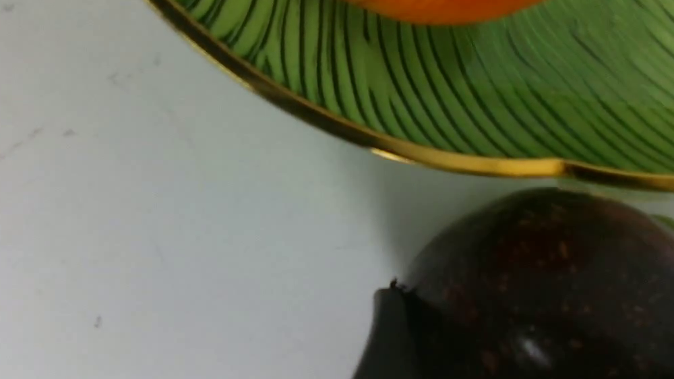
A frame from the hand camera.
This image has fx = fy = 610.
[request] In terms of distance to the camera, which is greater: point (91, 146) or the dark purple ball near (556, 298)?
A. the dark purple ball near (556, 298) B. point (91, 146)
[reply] B.
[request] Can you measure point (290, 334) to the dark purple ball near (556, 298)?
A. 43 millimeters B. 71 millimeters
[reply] B.
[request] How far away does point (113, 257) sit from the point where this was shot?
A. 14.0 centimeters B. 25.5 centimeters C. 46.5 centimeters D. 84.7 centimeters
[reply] A.
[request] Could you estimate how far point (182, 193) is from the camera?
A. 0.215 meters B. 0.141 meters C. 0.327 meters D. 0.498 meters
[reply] B.
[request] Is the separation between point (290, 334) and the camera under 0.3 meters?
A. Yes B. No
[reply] A.
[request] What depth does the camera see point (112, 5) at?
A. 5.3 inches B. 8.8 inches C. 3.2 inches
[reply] A.
